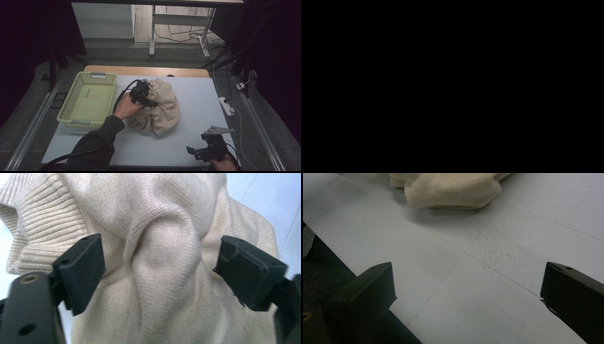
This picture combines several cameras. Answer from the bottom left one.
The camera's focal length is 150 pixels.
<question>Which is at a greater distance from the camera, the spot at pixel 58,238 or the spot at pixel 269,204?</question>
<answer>the spot at pixel 269,204</answer>
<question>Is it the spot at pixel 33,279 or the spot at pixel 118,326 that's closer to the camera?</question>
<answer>The spot at pixel 33,279, it seems.</answer>
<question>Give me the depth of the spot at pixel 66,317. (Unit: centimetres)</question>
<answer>Roughly 16.2 cm from the viewpoint.</answer>
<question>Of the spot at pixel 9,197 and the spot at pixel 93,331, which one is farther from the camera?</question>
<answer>That would be the spot at pixel 9,197.</answer>
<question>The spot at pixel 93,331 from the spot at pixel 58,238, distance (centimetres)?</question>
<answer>The distance is about 6.9 cm.</answer>
